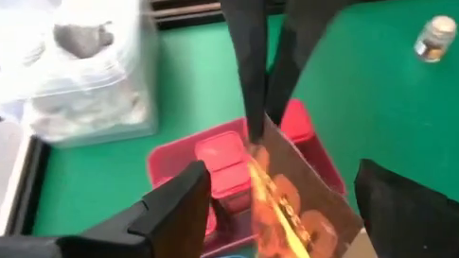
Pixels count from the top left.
Operator: Which side edge of the frame is the small jar at x=438, y=33 closest to: left or right?
Robot: Right
Operator: Gust hitting the small jar at x=438, y=33 on its centre-facing side: would it move right or left in the photo?
Robot: Right
